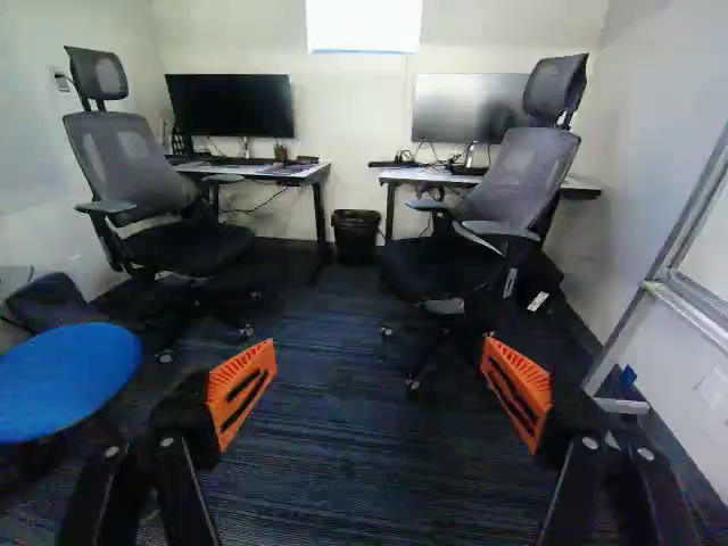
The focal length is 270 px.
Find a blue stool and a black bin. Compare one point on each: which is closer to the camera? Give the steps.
Blue stool: at (68, 381), depth ≈ 55.6 cm
Black bin: at (355, 237), depth ≈ 208.1 cm
Compare the depths: 55.6 < 208.1
Answer: blue stool
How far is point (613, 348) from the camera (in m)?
0.917
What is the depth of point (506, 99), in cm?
162.5
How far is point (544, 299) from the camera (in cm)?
165.2
